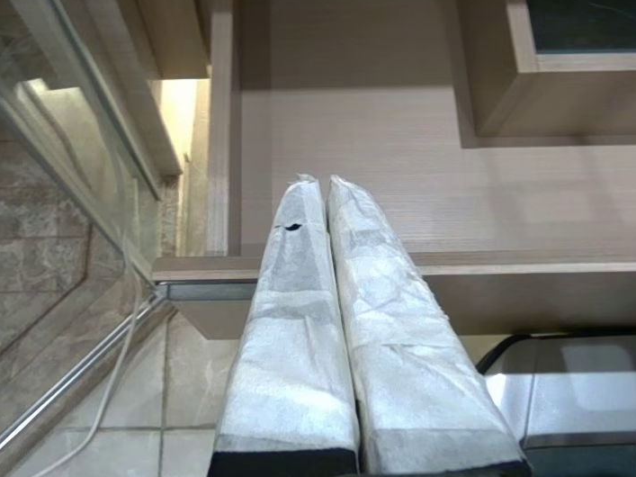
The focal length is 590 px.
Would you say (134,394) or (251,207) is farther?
(134,394)

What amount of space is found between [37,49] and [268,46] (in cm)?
28.5

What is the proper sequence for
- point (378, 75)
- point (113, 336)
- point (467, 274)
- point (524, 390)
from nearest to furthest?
point (467, 274), point (524, 390), point (378, 75), point (113, 336)

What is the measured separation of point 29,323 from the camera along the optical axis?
71.0 centimetres

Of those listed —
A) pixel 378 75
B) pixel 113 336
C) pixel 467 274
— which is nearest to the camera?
pixel 467 274

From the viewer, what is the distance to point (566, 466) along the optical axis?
50.8cm

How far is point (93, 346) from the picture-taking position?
0.702m

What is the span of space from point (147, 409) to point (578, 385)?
0.485 m

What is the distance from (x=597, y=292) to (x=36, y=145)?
385 millimetres

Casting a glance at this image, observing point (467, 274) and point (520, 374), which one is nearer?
point (467, 274)

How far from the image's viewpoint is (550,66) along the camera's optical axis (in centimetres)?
48.6

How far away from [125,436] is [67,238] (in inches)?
10.91

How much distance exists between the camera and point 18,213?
0.766 meters

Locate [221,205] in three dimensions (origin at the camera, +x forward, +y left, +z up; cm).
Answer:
(42.6, 7.4, 2.4)

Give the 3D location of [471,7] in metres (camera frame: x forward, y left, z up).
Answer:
(0.585, -0.152, 0.232)

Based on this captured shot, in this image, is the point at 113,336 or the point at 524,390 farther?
the point at 113,336

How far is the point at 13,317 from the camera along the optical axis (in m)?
0.710

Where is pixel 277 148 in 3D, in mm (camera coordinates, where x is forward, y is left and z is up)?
(571, 44, 89)

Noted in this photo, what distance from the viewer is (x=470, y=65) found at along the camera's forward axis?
1.976 feet

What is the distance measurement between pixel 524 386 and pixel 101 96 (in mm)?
470

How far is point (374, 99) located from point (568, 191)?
0.686ft

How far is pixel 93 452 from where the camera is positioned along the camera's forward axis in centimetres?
68.1

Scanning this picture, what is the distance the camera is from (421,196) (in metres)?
0.564
